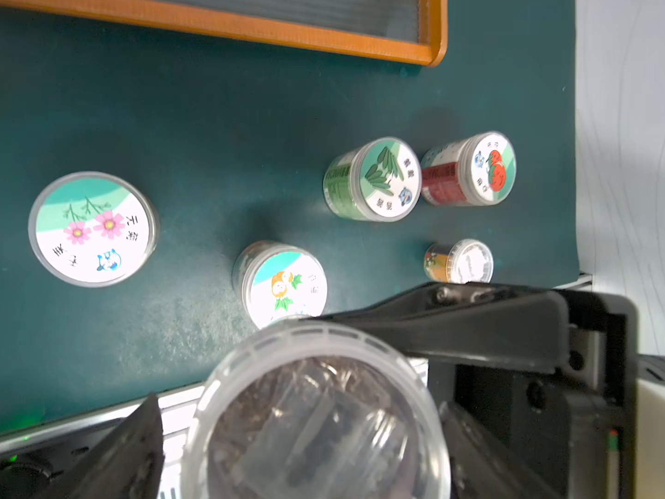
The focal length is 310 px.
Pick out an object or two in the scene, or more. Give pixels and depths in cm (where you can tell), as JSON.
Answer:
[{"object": "green mat", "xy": [199, 120], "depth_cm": 32.4}, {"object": "seed container", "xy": [313, 425]}]

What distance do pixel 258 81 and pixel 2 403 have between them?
402 millimetres

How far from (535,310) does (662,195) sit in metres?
0.670

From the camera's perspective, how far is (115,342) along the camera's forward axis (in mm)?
306

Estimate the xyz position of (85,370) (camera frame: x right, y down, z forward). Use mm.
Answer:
(-255, 117, 296)

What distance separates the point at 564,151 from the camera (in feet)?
1.975

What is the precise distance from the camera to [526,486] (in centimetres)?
6.9

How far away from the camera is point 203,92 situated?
322mm

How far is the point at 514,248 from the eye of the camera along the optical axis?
56.6cm

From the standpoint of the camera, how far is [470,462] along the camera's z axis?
85mm

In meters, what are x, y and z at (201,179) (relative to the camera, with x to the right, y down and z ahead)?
(-0.147, -0.073, 0.330)

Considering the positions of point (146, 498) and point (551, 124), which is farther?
point (551, 124)

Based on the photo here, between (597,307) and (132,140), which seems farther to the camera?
(132,140)

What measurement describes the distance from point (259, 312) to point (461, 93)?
426 millimetres

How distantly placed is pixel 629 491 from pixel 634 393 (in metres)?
0.025

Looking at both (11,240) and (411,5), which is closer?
(11,240)

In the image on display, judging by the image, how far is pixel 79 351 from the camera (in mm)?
292

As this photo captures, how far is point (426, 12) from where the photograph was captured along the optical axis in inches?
16.55
